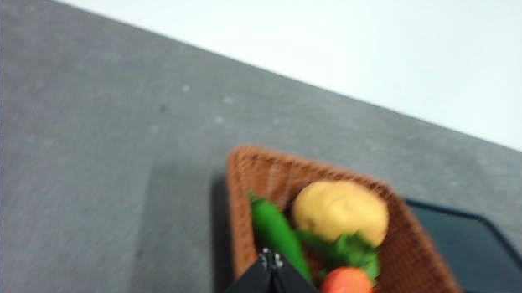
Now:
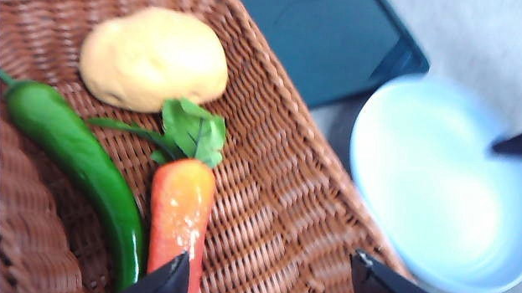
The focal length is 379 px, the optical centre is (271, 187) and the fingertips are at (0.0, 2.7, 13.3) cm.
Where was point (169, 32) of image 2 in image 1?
[357, 193]
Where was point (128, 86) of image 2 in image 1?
[323, 218]
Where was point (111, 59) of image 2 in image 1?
[319, 198]
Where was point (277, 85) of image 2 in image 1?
[422, 250]
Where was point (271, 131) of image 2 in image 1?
[412, 284]
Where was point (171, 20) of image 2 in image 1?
[357, 190]
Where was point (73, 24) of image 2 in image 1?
[295, 180]
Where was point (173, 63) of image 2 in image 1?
[356, 209]
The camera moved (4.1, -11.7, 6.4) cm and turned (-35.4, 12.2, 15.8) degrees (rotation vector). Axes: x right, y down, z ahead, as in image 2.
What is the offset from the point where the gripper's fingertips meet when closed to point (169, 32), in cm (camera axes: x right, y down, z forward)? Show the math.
Same point in image 1: (357, 193)
Lens distortion: small
With the camera's turn undone = (357, 193) rotated by (35.4, -12.2, -15.8) degrees = (243, -86)
Disparity in y = -86 - 32 = -118 px
Pixels from centre = -86 - 187 = -273 px
Depth = (focal length * move down - pixels from centre * move ahead) / disparity = (379 * (-11.7) - (-273) * 6.4) / (-118) = (-4434.3 - (-1747.2)) / (-118) = -2687.1 / (-118) = 22.8 cm
Right of the camera = (x - centre x) * depth / focal length = (169 - 271) * 22.8 / 379 = -6.1 cm
Down from the camera = (y - centre y) * depth / focal length = (32 - 187) * 22.8 / 379 = -9.3 cm
Offset = (right, down, depth) - fingertips = (-6.1, -9.3, 22.8) - (0.0, 2.7, 13.3) = (-6.1, -12.0, 9.5) cm
Between the fingers? no
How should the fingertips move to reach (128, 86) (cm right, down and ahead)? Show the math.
Same point in image 1: (323, 218)
Lens distortion: small
With the camera's turn undone = (323, 218) rotated by (35.4, -12.2, -15.8) degrees = (213, -42)
Disparity in y = -42 - 86 = -128 px
Pixels from centre = -42 - 187 = -229 px
Depth = (focal length * move down - pixels from centre * move ahead) / disparity = (379 * (-11.7) - (-229) * 6.4) / (-128) = (-4434.3 - (-1465.6)) / (-128) = -2968.7 / (-128) = 23.2 cm
Right of the camera = (x - centre x) * depth / focal length = (128 - 271) * 23.2 / 379 = -8.8 cm
Down from the camera = (y - centre y) * depth / focal length = (86 - 187) * 23.2 / 379 = -6.2 cm
Offset = (right, down, depth) - fingertips = (-8.8, -6.2, 23.2) - (0.0, 2.7, 13.3) = (-8.8, -8.9, 9.9) cm
Between the fingers? no
